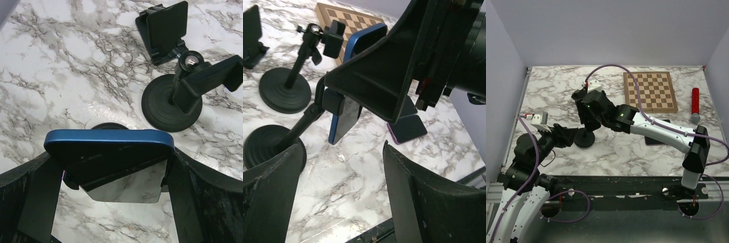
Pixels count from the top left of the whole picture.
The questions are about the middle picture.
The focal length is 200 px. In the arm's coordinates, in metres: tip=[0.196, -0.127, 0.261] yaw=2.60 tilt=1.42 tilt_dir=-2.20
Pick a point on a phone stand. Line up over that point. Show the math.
Phone stand: at (273, 147)
Going straight down, the gripper lands at: (272, 198)
Gap right in the picture ~ -0.017 m
Gap up in the picture ~ 0.085 m
Picture right, in the arm's axes = (cos(yaw), sin(yaw)) = (cos(2.60), sin(2.60)) = (-0.857, 0.516)
Picture up, in the arm's axes = (-sin(yaw), cos(yaw)) = (-0.516, -0.857)
Move = gap right * picture right + gap up * picture up = -0.017 * (-0.857, 0.516) + 0.085 * (-0.516, -0.857) = (-0.029, -0.082) m
Goal = tip + move = (0.196, -0.127) + (-0.029, -0.082) = (0.167, -0.209) m
Distance to move = sqrt((-0.029)**2 + (-0.082)**2) = 0.087 m
Lined up before the move (within 0.02 m)? 0.087 >= 0.02, so no
